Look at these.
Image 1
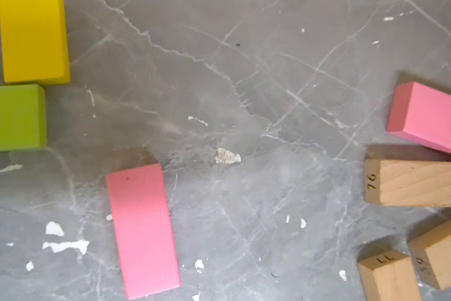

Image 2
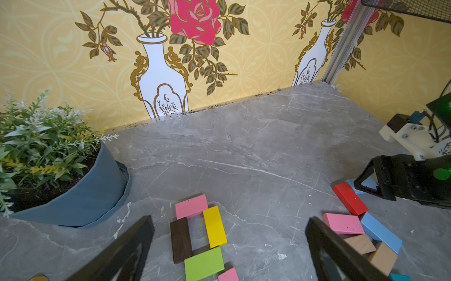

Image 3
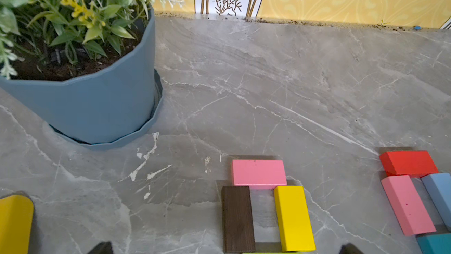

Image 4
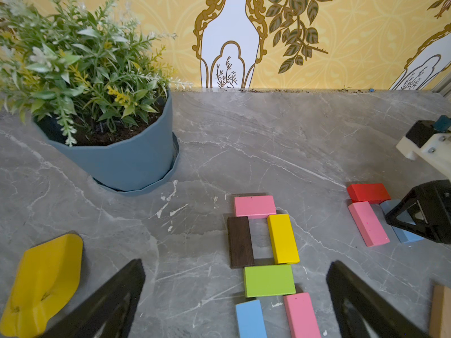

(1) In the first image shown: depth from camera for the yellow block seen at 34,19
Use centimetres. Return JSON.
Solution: {"value_cm": 17.7}
